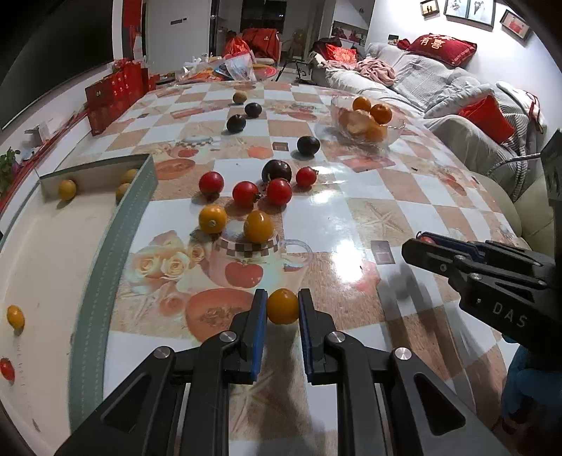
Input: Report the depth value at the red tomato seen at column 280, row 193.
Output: 0.175 m
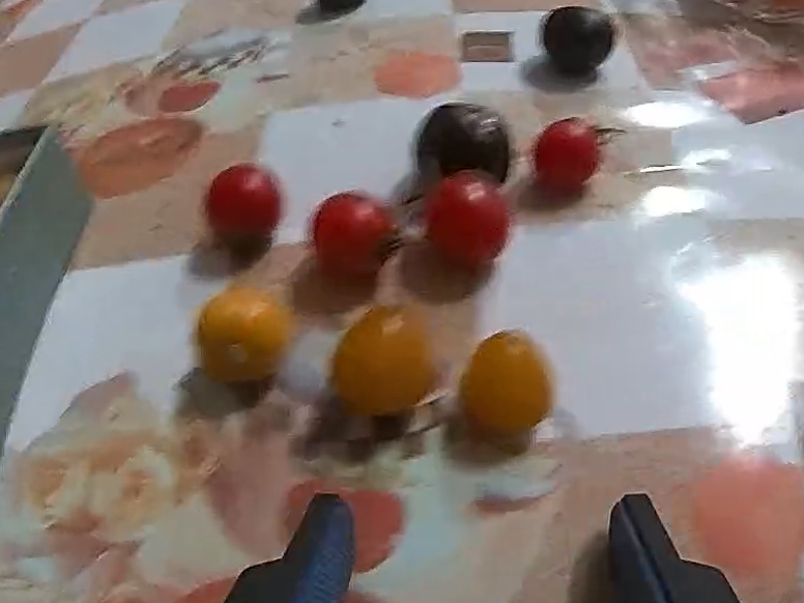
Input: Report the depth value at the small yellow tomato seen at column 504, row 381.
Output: 0.125 m
